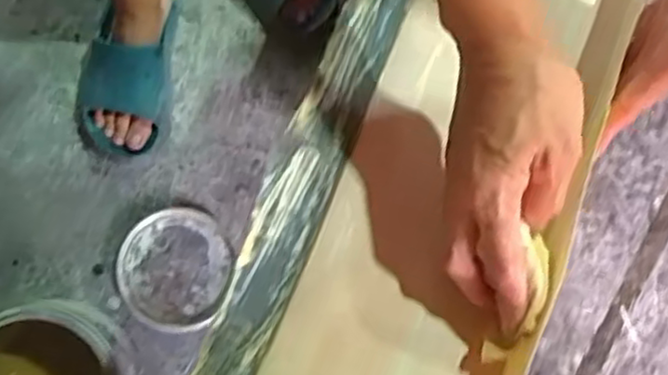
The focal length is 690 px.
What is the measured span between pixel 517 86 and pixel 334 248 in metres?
0.15

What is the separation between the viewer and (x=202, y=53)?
0.92m

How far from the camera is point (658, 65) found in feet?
1.41

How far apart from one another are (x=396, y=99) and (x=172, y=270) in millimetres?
446

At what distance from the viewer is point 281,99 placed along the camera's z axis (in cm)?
92.0

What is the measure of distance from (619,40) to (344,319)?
0.889ft

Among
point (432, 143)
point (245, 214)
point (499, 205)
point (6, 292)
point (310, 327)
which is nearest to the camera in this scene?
point (499, 205)

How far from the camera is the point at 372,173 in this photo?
45.2 cm

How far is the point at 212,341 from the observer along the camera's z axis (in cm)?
37.2

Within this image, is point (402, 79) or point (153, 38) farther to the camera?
point (153, 38)

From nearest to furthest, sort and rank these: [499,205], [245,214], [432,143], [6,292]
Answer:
[499,205]
[432,143]
[6,292]
[245,214]

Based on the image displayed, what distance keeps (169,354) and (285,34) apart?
17.48 inches

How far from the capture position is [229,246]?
2.754 ft

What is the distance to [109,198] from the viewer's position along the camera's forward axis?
2.731 ft

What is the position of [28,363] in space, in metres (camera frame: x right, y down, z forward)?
(-0.323, 0.186, 0.689)

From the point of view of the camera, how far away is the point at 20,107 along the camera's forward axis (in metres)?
0.84

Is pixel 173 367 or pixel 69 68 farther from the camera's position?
pixel 69 68

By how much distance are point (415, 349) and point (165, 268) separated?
0.47 m

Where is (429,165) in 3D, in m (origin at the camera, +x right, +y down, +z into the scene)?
(0.060, -0.014, 0.458)

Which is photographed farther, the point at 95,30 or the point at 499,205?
the point at 95,30

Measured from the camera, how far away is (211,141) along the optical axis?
890mm

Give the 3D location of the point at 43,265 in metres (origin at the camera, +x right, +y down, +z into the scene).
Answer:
(-0.347, 0.093, 0.788)

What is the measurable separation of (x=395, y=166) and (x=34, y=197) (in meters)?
0.54
